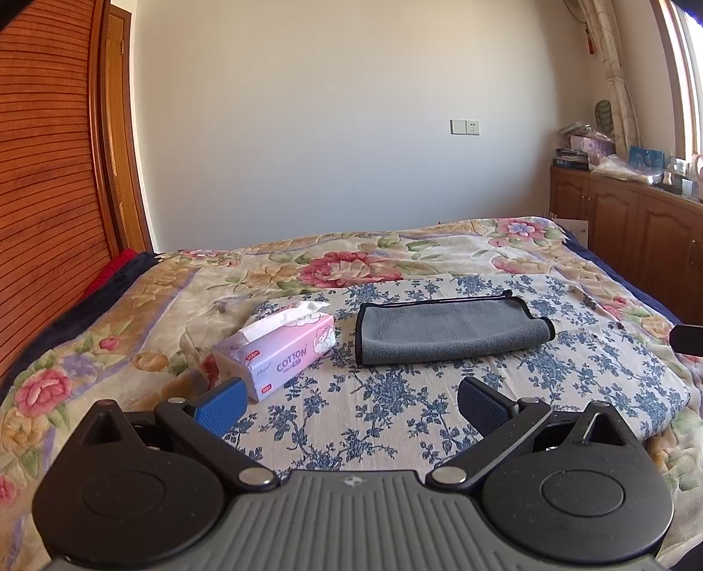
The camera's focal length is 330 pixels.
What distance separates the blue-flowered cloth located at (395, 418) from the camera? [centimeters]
around 34.1 cm
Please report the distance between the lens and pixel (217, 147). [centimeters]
around 156.2 cm
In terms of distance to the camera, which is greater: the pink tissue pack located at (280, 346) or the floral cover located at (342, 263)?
the floral cover
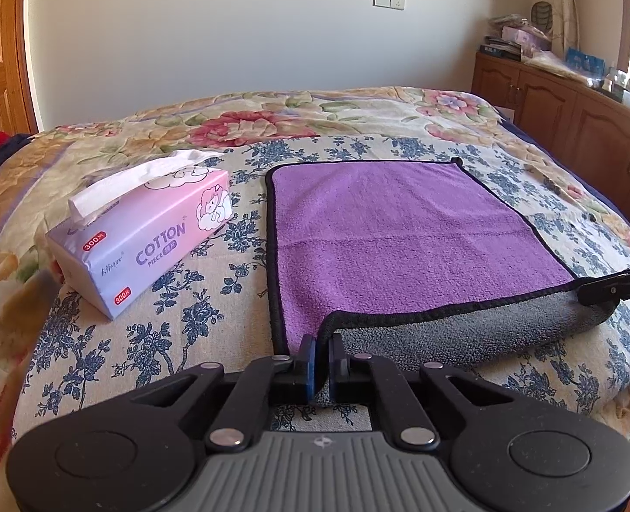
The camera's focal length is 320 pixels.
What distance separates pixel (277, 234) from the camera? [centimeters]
around 28.3 cm
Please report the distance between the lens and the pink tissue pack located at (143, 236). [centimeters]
around 21.0 cm
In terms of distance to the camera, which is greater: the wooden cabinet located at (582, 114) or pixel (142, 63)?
pixel (142, 63)
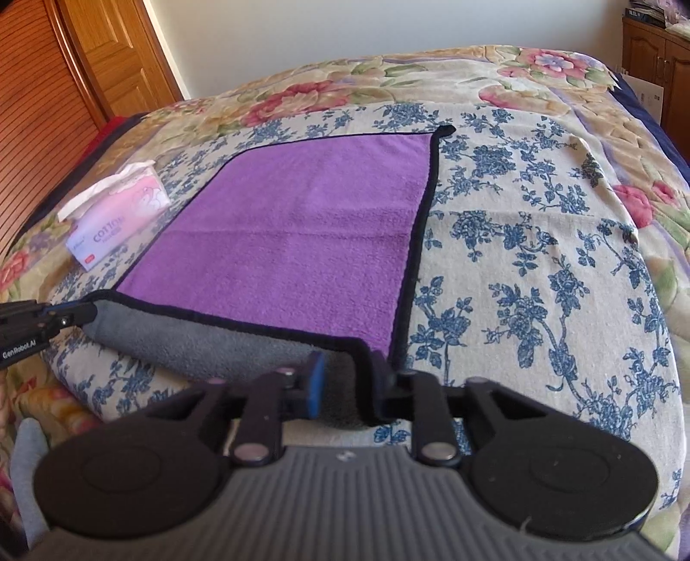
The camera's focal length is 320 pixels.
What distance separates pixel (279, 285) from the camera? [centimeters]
around 22.4 cm
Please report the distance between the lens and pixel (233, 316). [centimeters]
around 21.3 cm
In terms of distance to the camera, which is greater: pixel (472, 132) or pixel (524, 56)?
pixel (524, 56)
